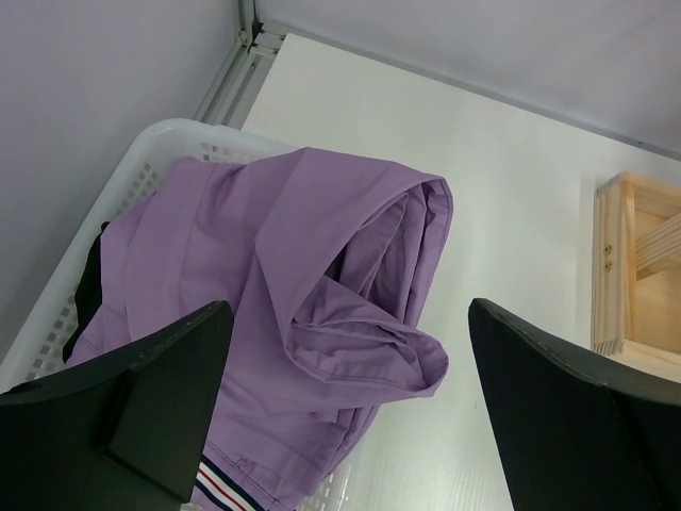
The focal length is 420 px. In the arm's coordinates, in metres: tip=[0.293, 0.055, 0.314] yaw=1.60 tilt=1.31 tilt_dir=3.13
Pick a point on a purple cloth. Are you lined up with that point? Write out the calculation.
Purple cloth: pixel (320, 244)
Going straight down, the gripper lands at: (322, 365)
Offset right in the picture ≈ -0.005 m
Offset up in the picture ≈ 0.067 m
Picture right, in the arm's axes = (cos(yaw), sin(yaw)) = (cos(1.60), sin(1.60)) = (-0.029, 1.000)
Picture up, in the arm's axes = (-sin(yaw), cos(yaw)) = (-1.000, -0.029)
Move = offset right × picture right + offset up × picture up = -0.005 × (-0.029, 1.000) + 0.067 × (-1.000, -0.029) = (-0.067, -0.007) m
New position = tip + move = (0.293, 0.055) + (-0.067, -0.007) = (0.226, 0.048) m
Distance to move = √((-0.067)² + (-0.007)²) = 0.067 m
Lined up (within 0.02 m)? 0.067 ≥ 0.02, so no
